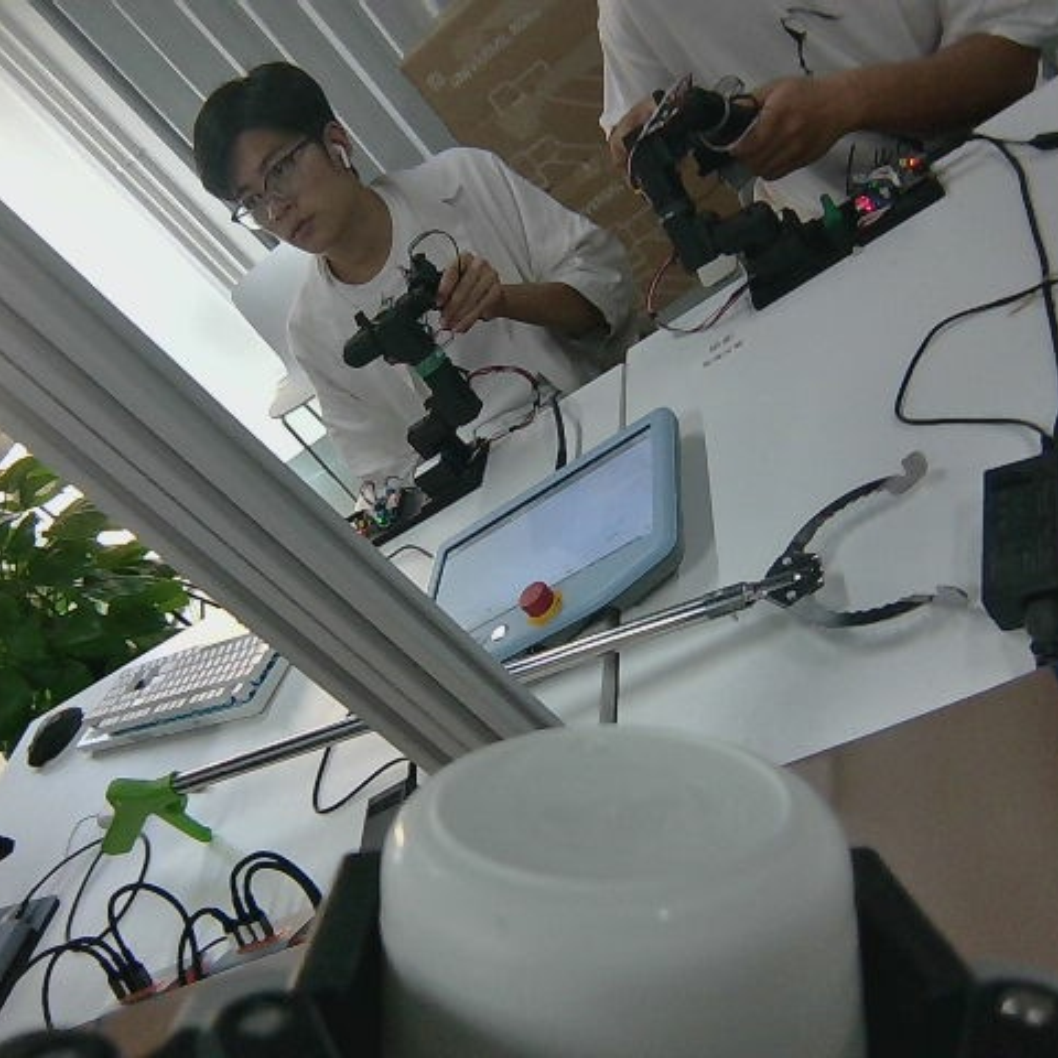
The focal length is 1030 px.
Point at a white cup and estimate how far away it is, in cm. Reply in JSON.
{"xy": [602, 891], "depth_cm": 10.9}
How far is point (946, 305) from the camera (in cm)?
82.8
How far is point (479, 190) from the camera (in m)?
1.497
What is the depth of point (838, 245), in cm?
98.6
